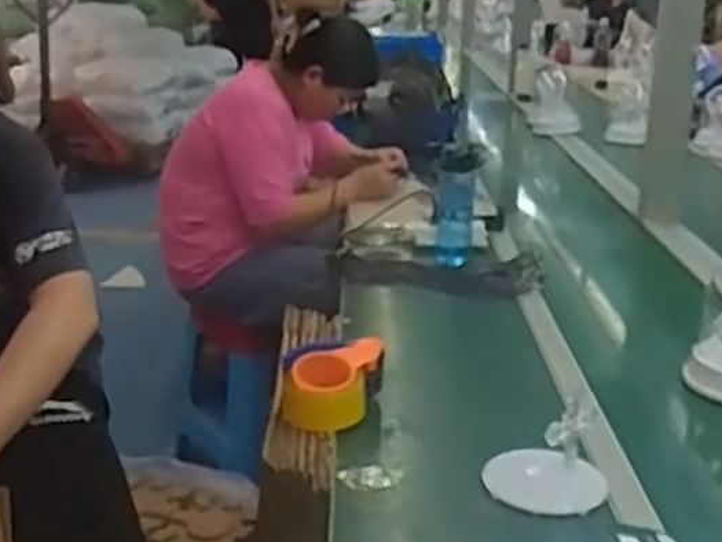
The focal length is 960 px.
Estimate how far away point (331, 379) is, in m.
1.177
